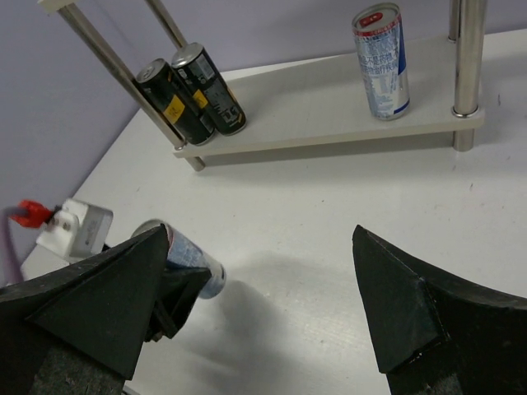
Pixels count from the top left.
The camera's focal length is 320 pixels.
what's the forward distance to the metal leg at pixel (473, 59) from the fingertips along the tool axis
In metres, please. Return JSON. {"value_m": 0.246}
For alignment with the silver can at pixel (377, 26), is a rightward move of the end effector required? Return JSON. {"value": true}
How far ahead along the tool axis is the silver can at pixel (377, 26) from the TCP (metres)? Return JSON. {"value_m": 0.280}
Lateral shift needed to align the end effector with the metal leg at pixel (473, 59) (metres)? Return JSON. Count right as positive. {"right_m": 0.216}
